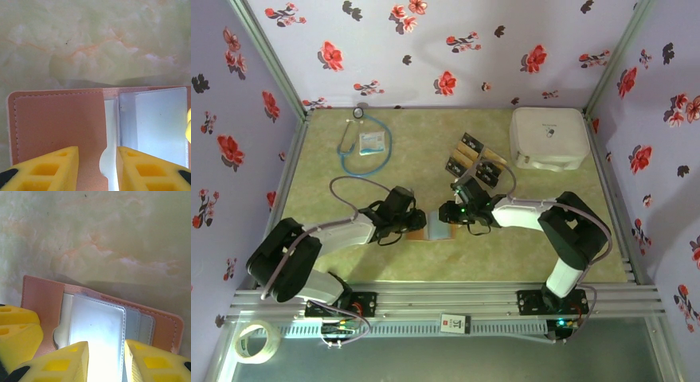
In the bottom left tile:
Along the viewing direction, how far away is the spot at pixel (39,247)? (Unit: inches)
Looking through the camera, the spot at pixel (39,247) is about 7.0 inches away.
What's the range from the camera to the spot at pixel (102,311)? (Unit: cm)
The distance from the camera to the spot at pixel (102,311) is 10.9 centimeters.
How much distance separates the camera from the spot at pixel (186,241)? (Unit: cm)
Looking through the camera, the spot at pixel (186,241) is about 8.8 centimeters away.
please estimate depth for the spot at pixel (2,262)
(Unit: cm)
Seen from the camera, the spot at pixel (2,262) lies at a depth of 23.4 centimeters.
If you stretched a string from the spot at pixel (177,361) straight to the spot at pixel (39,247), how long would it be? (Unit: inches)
Measured point to point, the spot at pixel (177,361) and the spot at pixel (39,247) are 6.6 inches apart.
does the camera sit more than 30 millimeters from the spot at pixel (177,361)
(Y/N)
Y
